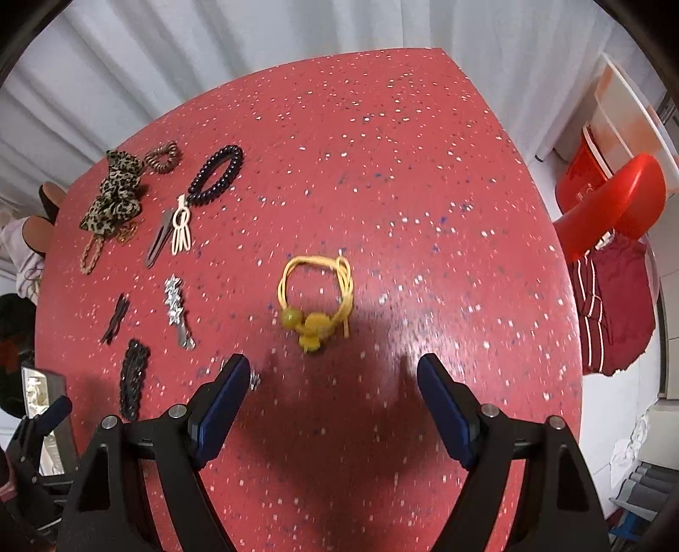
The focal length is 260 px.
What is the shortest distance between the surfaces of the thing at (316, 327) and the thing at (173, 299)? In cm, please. 7.5
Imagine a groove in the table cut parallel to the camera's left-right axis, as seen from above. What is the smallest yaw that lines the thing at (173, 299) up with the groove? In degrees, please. 66
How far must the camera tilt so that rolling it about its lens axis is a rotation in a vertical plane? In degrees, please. 71
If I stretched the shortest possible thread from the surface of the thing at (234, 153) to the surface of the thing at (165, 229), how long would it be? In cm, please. 1.7
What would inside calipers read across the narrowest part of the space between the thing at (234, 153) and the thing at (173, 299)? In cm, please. 6.3
